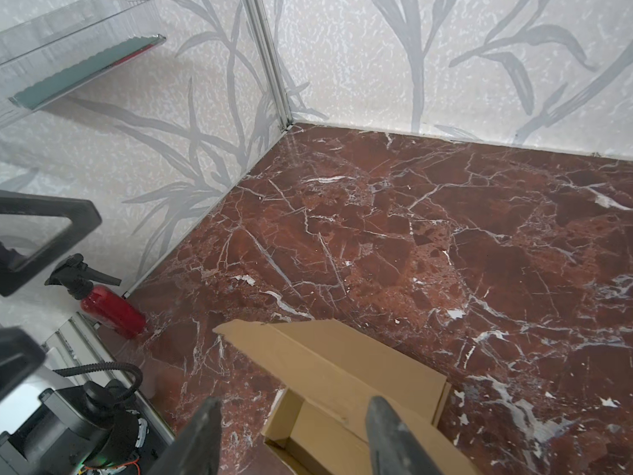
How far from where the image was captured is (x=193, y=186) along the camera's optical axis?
718mm

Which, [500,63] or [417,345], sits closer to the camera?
[417,345]

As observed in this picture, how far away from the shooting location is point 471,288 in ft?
1.430

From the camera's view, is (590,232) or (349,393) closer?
(349,393)

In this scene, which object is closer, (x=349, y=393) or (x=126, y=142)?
(x=349, y=393)

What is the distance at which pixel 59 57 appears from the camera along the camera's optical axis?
17.15 inches

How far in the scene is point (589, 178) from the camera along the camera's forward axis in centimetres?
51.7

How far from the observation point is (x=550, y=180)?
531 mm

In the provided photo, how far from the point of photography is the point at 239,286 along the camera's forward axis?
522 millimetres

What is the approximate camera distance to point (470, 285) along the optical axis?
0.439 m

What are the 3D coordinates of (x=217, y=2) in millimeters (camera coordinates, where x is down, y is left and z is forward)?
(-497, 226, 643)

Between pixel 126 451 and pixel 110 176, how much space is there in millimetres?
465

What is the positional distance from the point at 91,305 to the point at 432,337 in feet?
1.698

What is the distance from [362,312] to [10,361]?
1.321 ft

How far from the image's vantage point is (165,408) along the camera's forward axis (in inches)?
15.97

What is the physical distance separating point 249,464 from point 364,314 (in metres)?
0.238

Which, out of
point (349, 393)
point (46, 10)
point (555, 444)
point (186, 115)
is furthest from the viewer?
point (186, 115)

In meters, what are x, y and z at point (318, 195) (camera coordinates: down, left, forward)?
(-0.085, -0.001, 0.633)

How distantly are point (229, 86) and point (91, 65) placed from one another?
13.50 inches

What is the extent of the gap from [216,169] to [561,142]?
746 mm

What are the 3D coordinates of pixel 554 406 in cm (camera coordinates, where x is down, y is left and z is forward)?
(17.1, -25.6, 33.5)

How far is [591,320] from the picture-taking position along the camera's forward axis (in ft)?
1.253

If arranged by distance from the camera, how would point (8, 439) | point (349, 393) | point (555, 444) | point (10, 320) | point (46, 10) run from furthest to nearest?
point (10, 320)
point (46, 10)
point (555, 444)
point (8, 439)
point (349, 393)
